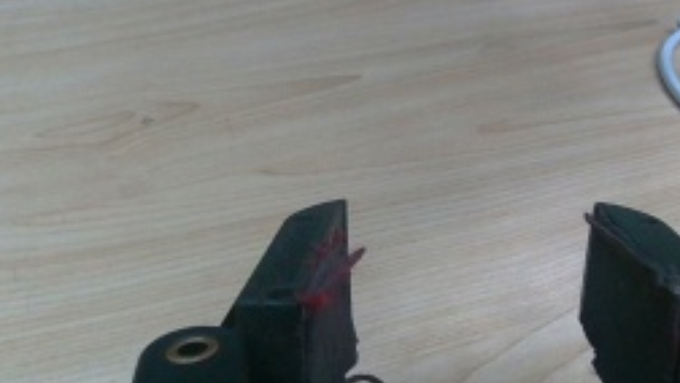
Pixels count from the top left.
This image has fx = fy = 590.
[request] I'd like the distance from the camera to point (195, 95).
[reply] About 26.5 cm
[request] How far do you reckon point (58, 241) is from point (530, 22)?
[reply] About 24.7 cm
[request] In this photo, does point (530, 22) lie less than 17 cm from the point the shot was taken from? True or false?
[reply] False
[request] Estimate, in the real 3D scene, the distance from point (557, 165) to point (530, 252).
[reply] About 5.0 cm
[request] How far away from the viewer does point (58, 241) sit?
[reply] About 20.5 cm
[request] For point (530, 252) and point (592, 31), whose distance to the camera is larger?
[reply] Point (592, 31)
